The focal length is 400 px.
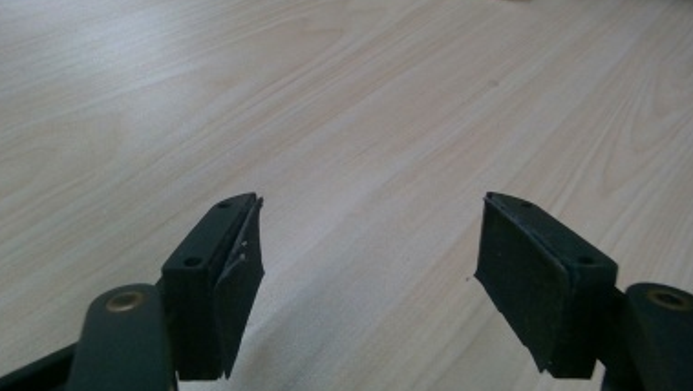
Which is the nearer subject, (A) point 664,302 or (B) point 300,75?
(A) point 664,302

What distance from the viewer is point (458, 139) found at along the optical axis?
0.667ft

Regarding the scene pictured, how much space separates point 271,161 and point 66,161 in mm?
85

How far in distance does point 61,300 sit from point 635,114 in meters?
0.30

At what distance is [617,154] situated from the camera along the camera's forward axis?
21.5cm

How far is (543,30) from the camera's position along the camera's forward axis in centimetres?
27.4

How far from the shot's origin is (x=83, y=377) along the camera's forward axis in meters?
0.05

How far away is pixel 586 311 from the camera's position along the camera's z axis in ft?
0.23

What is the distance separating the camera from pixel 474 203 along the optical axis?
182 millimetres

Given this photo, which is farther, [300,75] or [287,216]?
[300,75]

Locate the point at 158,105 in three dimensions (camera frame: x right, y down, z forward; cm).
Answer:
(-9.0, -4.3, 18.6)

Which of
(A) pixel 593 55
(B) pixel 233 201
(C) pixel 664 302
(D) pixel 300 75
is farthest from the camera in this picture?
(A) pixel 593 55

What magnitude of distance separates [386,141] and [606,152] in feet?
0.39

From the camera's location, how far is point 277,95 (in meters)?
0.20

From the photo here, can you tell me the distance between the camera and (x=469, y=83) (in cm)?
23.0

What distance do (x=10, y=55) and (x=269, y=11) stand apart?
13.6 centimetres

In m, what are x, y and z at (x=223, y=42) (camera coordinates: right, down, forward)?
(-0.068, -0.085, 0.218)

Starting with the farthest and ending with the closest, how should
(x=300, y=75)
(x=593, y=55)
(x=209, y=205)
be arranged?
(x=593, y=55) > (x=300, y=75) > (x=209, y=205)

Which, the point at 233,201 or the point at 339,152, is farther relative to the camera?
the point at 339,152

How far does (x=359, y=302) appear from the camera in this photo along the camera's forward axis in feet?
0.49

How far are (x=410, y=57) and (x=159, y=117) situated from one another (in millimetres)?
143

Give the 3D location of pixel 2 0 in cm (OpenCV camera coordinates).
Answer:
(-18.9, -10.7, 21.0)

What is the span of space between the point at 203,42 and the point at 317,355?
0.17 meters
